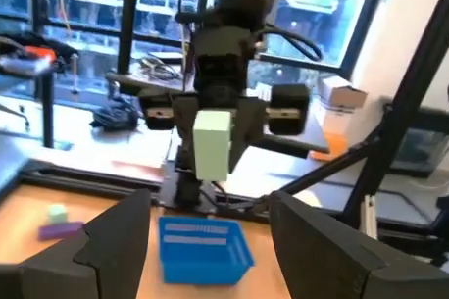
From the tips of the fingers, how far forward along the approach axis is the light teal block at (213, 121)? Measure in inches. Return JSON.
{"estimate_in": 7.2}
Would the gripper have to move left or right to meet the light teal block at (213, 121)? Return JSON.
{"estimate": "right"}
